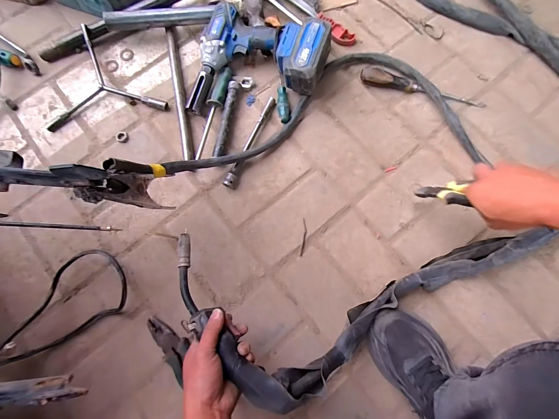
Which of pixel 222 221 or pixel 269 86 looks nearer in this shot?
pixel 222 221

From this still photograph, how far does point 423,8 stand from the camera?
626 mm

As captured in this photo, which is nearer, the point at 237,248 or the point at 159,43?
the point at 237,248

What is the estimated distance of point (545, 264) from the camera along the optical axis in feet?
1.716

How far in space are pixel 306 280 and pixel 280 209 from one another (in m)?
0.138

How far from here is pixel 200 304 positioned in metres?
0.499

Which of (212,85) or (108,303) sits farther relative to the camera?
(212,85)

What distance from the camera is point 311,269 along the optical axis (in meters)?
0.516

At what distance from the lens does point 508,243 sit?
1.654 feet

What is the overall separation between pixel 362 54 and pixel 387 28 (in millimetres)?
107

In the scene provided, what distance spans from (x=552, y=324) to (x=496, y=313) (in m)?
0.099

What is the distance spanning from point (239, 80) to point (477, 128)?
0.493m

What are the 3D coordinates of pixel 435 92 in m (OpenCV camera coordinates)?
(0.307, -0.231, 0.563)

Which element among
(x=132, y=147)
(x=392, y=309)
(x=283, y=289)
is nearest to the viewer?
(x=392, y=309)

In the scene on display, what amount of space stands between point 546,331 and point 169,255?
0.674 m

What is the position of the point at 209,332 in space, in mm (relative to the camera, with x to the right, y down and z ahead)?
(-91, 160, 371)

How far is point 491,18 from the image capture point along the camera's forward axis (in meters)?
0.606

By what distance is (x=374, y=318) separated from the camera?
46.3 cm

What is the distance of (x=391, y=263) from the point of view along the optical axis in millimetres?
524

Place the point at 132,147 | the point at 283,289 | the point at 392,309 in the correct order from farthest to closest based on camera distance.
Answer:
the point at 132,147 > the point at 283,289 > the point at 392,309

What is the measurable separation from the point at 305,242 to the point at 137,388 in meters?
0.367

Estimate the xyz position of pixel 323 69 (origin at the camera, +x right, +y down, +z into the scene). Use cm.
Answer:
(9.0, -28.3, 57.8)

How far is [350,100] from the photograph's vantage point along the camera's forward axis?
1.933ft
